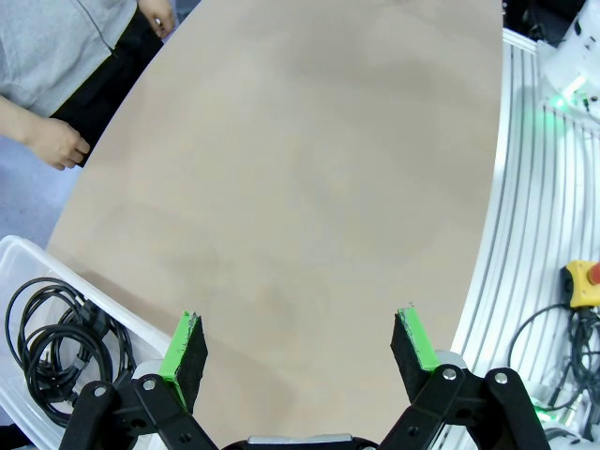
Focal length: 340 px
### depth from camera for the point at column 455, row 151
approximately 16.7 in

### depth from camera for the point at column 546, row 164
approximately 22.0 in

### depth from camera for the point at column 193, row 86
approximately 19.5 in

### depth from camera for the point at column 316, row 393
approximately 14.0 in

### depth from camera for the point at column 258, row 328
approximately 15.1 in

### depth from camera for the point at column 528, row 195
approximately 21.5 in

